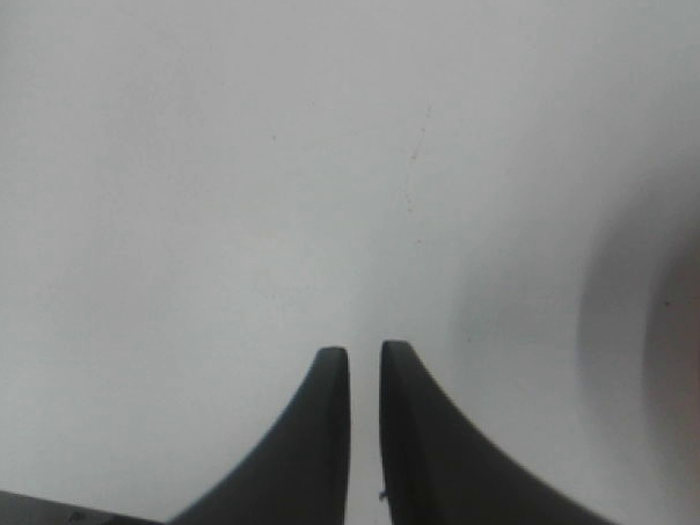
is the point at [526, 230] nearer to camera compared to the point at [21, 329] yep
Estimate the true distance between the point at [440, 253] and the point at [569, 264]. (Unit: cm) Roughly is fine. Tell me briefly. Looks like 5 centimeters.
depth from camera for the point at [206, 425]
(Unit: cm) Roughly is fine. Tell me briefly. Approximately 23 centimeters.
Give me the depth of the point at [67, 194]. (Unit: cm) Roughly is fine. Tell me briefly. Close to 24 centimeters.
Less than 28 centimeters between the lens and the point at [440, 253]? yep
If I'm looking through this camera, how far away is the point at [569, 264]? (Unit: cm) Roughly is fine. Answer in a sentence. The point at [569, 264] sits about 21 centimeters away.
camera to the point at [372, 422] distance pls
(Unit: cm) Roughly is fine. Tell me briefly. Depth: 22 centimeters.
